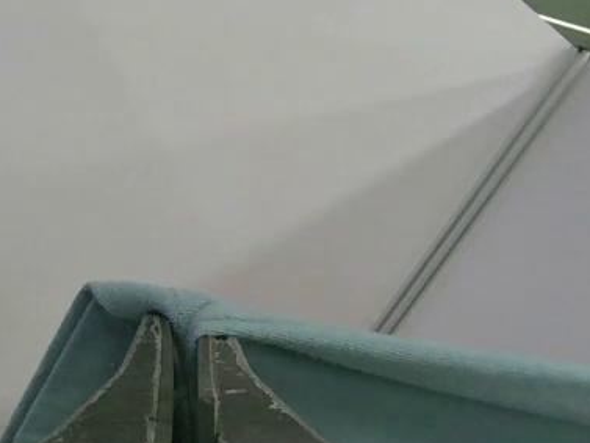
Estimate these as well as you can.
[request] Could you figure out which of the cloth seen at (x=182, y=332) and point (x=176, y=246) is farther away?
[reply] point (x=176, y=246)
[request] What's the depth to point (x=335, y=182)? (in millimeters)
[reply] 1057
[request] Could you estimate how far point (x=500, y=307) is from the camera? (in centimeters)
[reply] 113.2
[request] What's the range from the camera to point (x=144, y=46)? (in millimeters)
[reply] 815
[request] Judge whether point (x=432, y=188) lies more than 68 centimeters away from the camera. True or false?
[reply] true
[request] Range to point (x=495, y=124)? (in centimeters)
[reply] 116.6
